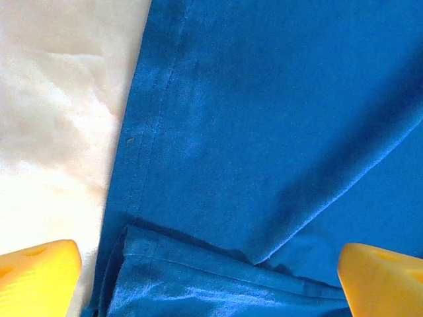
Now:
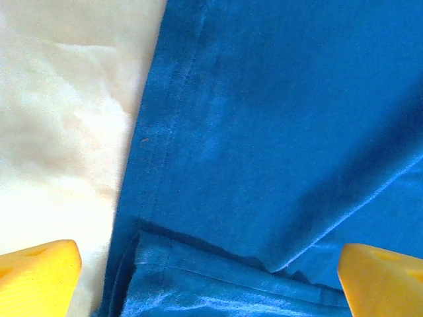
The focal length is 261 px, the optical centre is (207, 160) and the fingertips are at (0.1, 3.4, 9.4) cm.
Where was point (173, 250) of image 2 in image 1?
[160, 243]
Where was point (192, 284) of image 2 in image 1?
[178, 275]
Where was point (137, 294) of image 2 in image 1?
[126, 283]
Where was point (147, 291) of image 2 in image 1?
[135, 281]
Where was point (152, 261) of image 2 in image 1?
[140, 252]
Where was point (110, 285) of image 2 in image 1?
[100, 278]
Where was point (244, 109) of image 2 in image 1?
[222, 110]
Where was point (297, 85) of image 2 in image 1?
[272, 88]
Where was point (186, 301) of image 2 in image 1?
[172, 291]
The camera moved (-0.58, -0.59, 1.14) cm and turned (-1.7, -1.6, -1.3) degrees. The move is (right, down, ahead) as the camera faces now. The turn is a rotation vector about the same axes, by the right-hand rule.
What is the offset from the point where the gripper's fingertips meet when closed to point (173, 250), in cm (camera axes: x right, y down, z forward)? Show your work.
Same point in image 1: (160, 243)
Lens distortion: small
With the camera's turn undone = (160, 243) rotated by (1.7, 1.6, 1.3) degrees = (166, 233)
Parallax in y = 233 - 250 = -17 px
Pixels from centre = 233 - 160 = 73 px
Depth = (focal length · move down - pixels from centre · move ahead) / parallax = (261 · (-0.59) - 73 · 1.14) / (-17) = (-153.99 - 83.22) / (-17) = -237.21 / (-17) = 14.0 cm
Right of the camera = (x - centre x) · depth / focal length = (173 - 207) · 14.0 / 261 = -1.8 cm
Down from the camera = (y - centre y) · depth / focal length = (250 - 160) · 14.0 / 261 = 4.8 cm
From the fingertips = (right, down, depth) - fingertips = (-1.8, 4.8, 14.0) - (0.1, 3.4, 9.4) = (-1.9, 1.4, 4.6) cm
Between the fingers? no
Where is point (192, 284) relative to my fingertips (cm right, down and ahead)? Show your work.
Same point in image 1: (178, 275)
Lens distortion: small
With the camera's turn undone = (178, 275) rotated by (1.7, 1.6, 1.3) degrees = (183, 265)
Parallax in y = 265 - 284 = -19 px
Pixels from centre = 265 - 160 = 105 px
Depth = (focal length · move down - pixels from centre · move ahead) / parallax = (261 · (-0.59) - 105 · 1.14) / (-19) = (-153.99 - 119.7) / (-19) = -273.69 / (-19) = 14.4 cm
Right of the camera = (x - centre x) · depth / focal length = (192 - 207) · 14.4 / 261 = -0.8 cm
Down from the camera = (y - centre y) · depth / focal length = (284 - 160) · 14.4 / 261 = 6.8 cm
From the fingertips = (right, down, depth) - fingertips = (-0.8, 6.8, 14.4) - (0.1, 3.4, 9.4) = (-0.9, 3.4, 5.0) cm
Between the fingers? no
